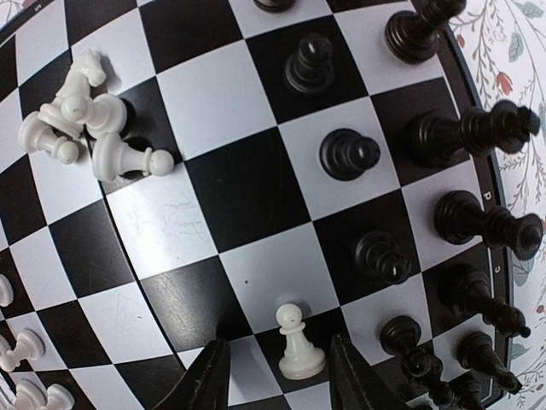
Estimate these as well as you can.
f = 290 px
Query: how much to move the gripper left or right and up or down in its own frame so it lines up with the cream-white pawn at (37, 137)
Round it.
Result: left 8 cm and up 8 cm
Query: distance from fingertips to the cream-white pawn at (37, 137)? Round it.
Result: 11 cm
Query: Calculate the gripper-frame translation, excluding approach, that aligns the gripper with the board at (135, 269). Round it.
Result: left 5 cm and up 3 cm
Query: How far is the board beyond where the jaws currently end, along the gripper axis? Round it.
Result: 1 cm
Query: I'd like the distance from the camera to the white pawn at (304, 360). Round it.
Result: 9 cm
